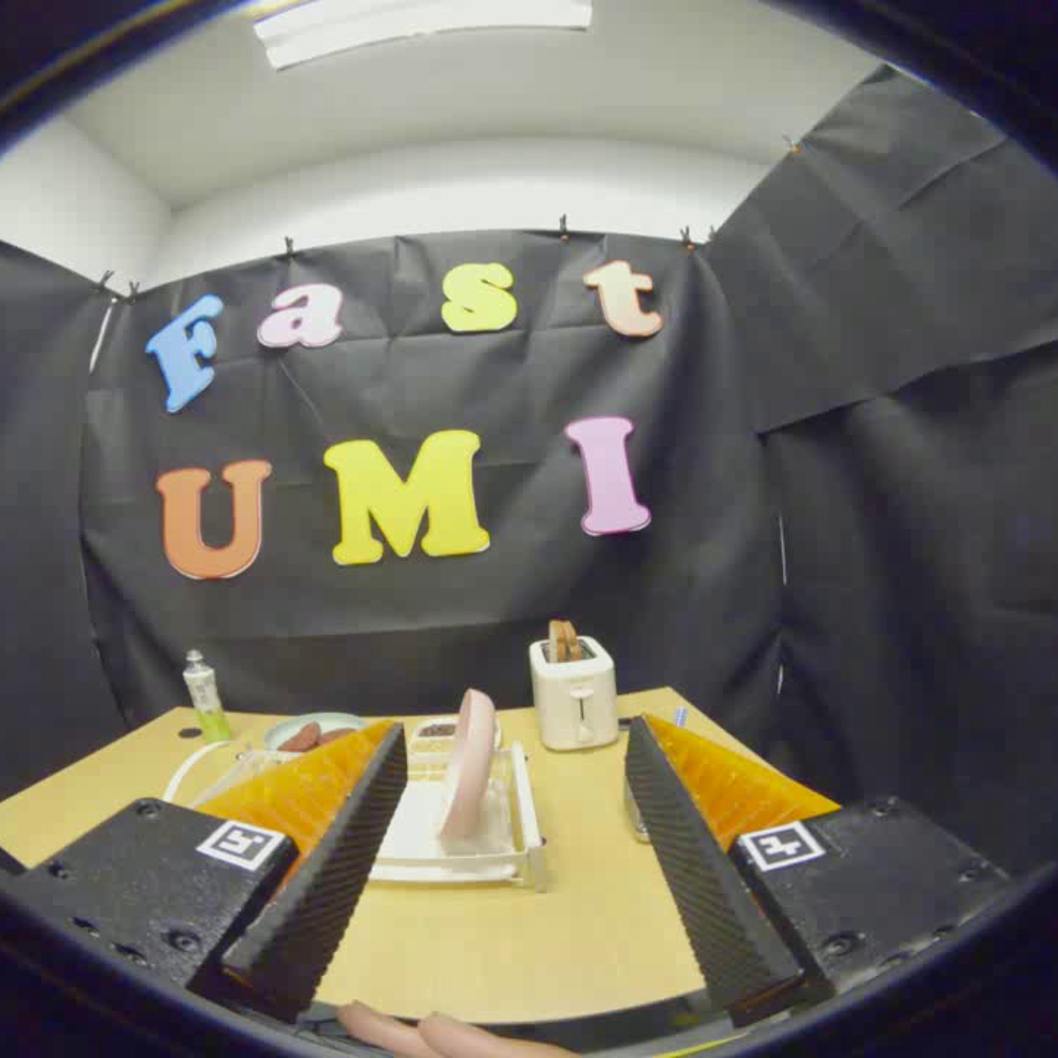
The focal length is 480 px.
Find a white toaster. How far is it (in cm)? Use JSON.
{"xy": [575, 694], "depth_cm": 69.9}
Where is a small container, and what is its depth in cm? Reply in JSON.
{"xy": [437, 729], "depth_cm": 82.7}
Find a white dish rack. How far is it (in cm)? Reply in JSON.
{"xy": [418, 816], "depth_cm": 50.0}
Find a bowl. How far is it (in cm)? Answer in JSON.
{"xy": [313, 729], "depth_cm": 78.4}
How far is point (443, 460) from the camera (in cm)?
104.2
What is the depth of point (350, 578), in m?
1.001
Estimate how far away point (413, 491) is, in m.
1.030
